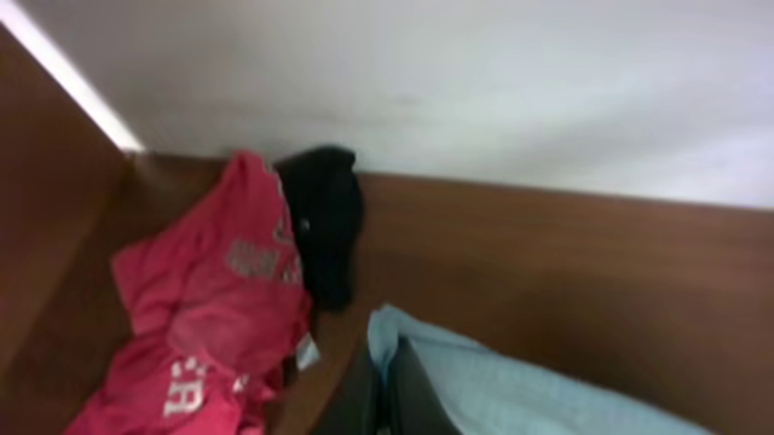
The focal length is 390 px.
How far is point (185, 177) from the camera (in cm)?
70.5
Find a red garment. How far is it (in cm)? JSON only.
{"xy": [213, 294], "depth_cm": 50.4}
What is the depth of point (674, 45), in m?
0.427
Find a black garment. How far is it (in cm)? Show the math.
Location: (323, 197)
Edges: (312, 150), (350, 301)
Apparent size = sqrt((350 - 312)^2 + (301 - 150)^2) = 156 px
Actual size ≈ 25.4 cm
Distance = focal length * actual size / apparent size = 390 * 25.4 / 156 = 63.5 cm
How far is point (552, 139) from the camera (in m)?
0.572
